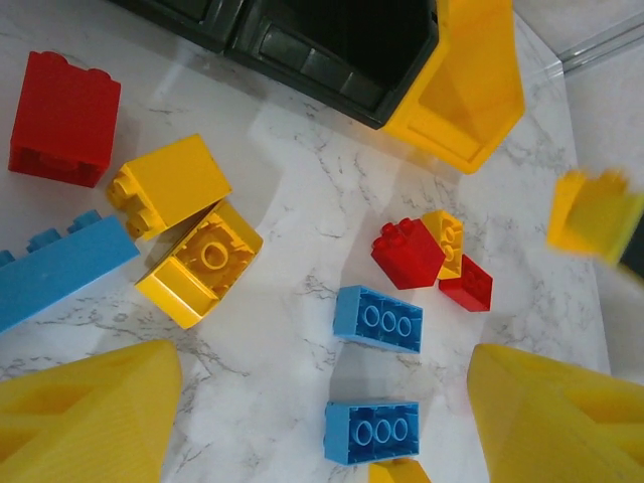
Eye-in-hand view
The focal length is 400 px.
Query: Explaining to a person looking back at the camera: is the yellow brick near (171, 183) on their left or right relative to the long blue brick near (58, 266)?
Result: left
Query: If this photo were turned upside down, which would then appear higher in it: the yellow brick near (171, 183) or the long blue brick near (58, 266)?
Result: the long blue brick
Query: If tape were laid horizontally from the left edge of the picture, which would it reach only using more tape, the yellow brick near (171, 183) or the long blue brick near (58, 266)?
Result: the yellow brick
